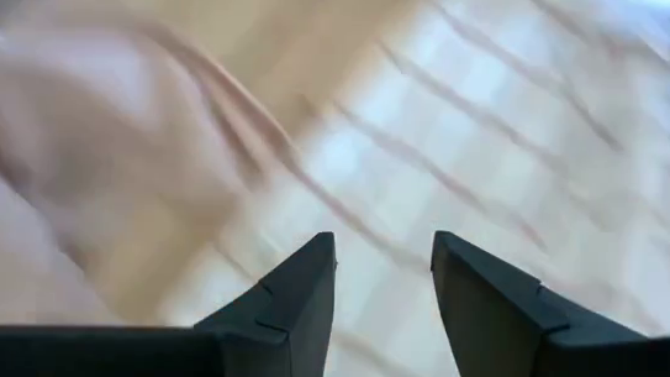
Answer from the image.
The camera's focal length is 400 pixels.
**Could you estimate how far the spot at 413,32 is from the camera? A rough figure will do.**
The camera is 33 cm from the spot at 413,32.

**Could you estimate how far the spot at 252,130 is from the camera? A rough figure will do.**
The camera is 27 cm from the spot at 252,130.

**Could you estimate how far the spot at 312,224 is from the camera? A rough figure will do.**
The camera is 26 cm from the spot at 312,224.

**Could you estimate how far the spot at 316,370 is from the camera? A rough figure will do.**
The camera is 8 cm from the spot at 316,370.

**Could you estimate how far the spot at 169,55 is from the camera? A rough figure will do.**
The camera is 26 cm from the spot at 169,55.

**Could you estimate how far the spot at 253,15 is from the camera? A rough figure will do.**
The camera is 31 cm from the spot at 253,15.

